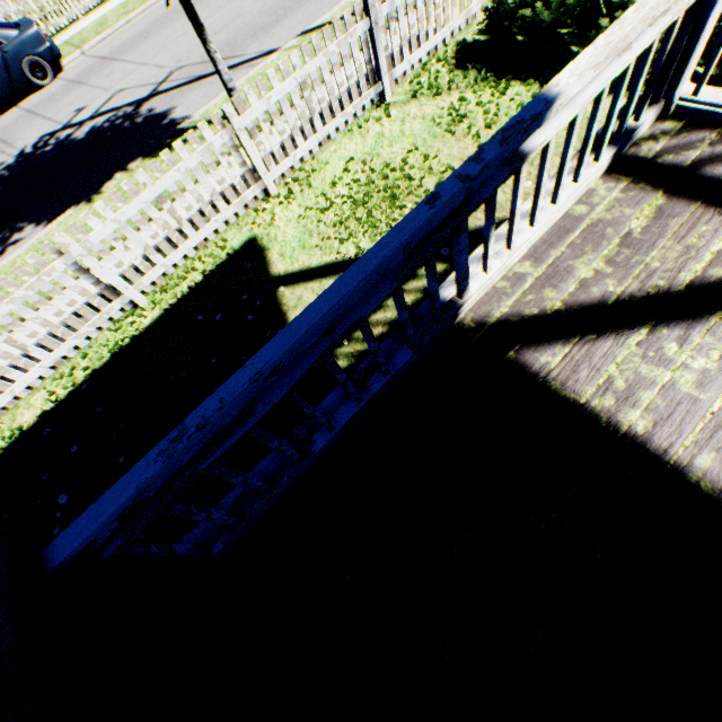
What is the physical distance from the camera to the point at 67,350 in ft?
15.9

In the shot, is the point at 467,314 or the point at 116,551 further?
the point at 467,314

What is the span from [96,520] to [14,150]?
1288 cm

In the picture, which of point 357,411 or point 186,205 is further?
point 186,205

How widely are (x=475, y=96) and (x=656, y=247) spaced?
4.20m

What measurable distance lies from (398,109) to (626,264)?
4.82m

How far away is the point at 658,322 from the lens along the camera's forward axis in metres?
2.26

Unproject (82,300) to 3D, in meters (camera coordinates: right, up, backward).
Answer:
(-4.22, 0.91, -5.47)

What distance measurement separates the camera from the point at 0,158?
941 cm

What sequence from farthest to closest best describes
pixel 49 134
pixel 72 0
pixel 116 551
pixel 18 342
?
pixel 72 0
pixel 49 134
pixel 18 342
pixel 116 551

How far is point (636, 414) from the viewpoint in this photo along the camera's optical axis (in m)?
2.05

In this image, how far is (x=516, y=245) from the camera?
2639 millimetres

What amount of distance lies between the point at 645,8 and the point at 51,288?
5.90 metres

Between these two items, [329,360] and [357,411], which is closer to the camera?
[329,360]

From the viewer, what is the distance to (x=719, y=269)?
7.56ft

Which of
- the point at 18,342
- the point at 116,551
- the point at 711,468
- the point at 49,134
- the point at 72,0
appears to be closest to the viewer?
the point at 116,551

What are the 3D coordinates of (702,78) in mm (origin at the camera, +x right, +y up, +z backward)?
(2570, 2128, -2719)

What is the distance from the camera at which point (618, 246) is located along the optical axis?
256 centimetres

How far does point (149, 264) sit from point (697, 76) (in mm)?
7379

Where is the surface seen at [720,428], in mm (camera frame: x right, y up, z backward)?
(1916, -358, -1925)

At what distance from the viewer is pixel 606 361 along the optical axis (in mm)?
2229

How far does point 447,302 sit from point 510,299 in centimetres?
46

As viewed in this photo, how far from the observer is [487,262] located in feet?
8.13
